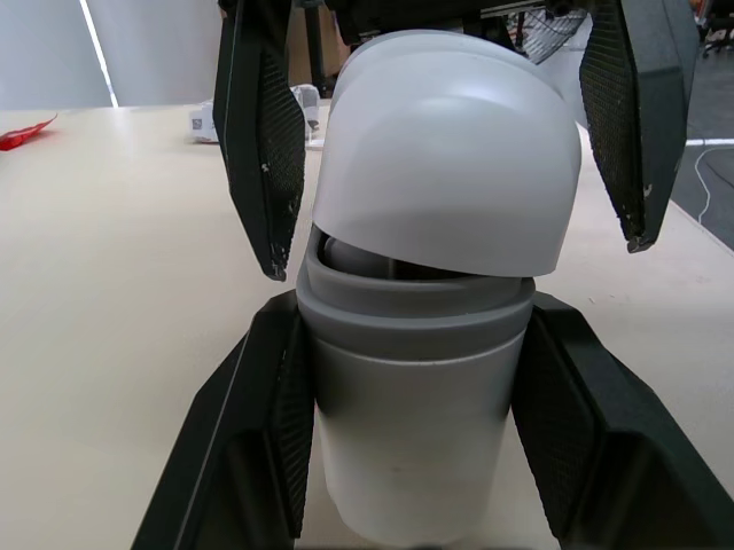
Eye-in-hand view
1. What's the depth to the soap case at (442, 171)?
0.062 m.
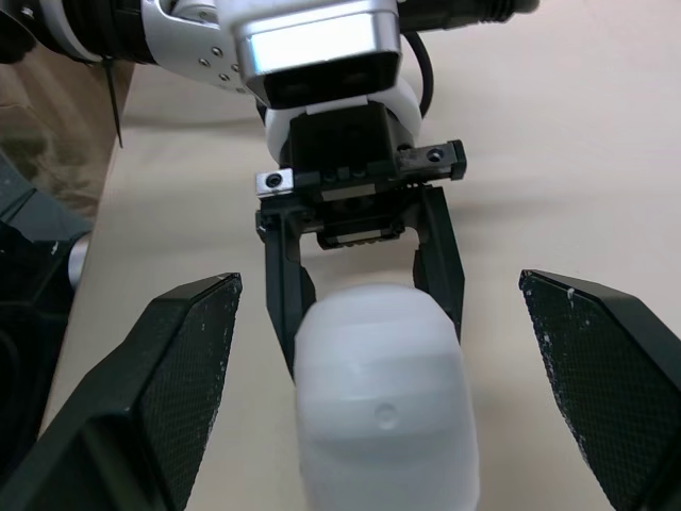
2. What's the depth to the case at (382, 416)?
0.081 m.
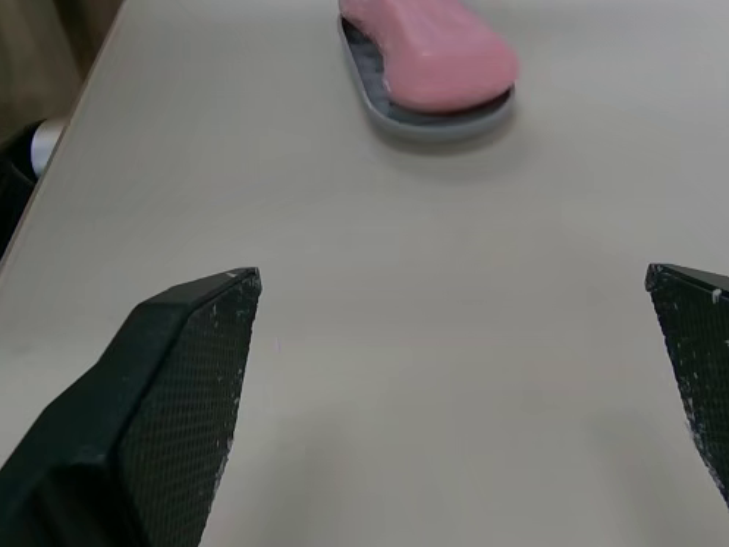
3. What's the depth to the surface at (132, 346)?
0.069 m.
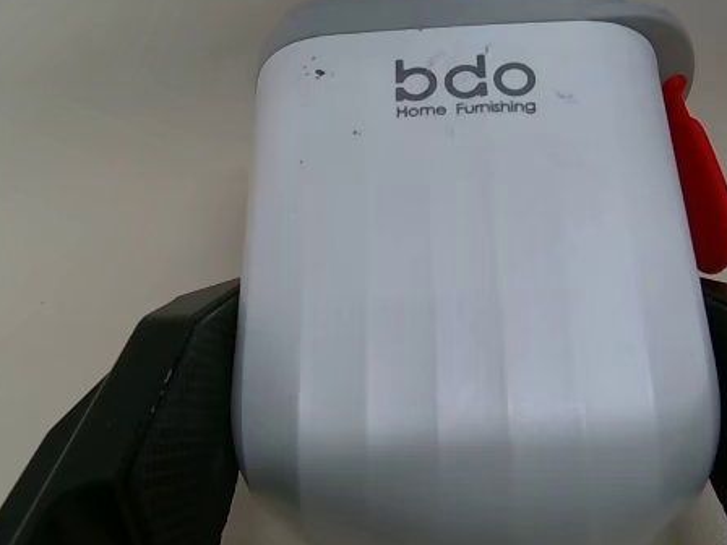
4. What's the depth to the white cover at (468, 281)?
0.072 m.
